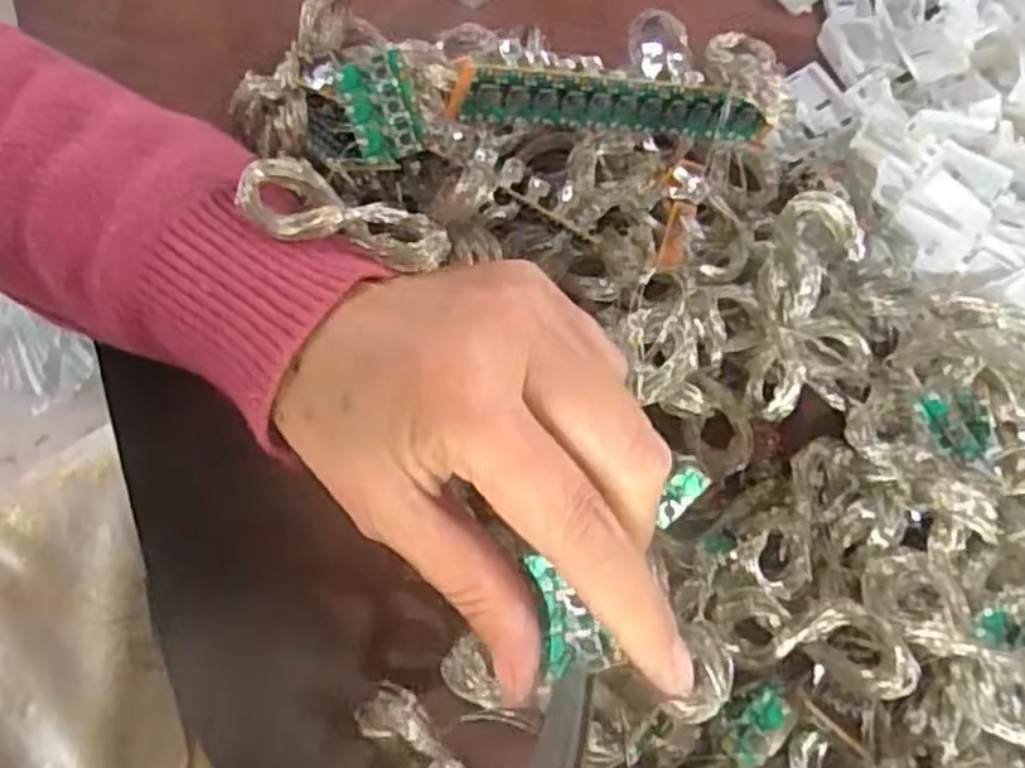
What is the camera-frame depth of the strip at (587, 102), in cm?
28.0
